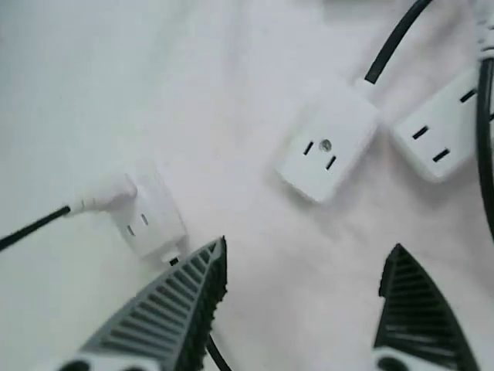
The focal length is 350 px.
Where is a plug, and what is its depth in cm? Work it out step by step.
Pixel: (319, 156)
Edge pixels: (295, 189), (361, 95)
Apparent size = √((361 − 295)² + (189 − 95)²) = 115 px
Real size ≈ 5.1 cm
Distance from the camera = focal length × real size ÷ apparent size = 350 × 5.1 ÷ 115 = 15.5 cm
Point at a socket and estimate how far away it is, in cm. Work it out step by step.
Pixel: (148, 222)
Edge pixels: (120, 232), (174, 202)
Apparent size = √((174 − 120)² + (232 − 202)²) = 62 px
Real size ≈ 3.4 cm
Distance from the camera = focal length × real size ÷ apparent size = 350 × 3.4 ÷ 62 = 19.2 cm
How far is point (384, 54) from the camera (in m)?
0.154
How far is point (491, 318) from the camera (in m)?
0.161
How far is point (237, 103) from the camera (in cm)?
19.3
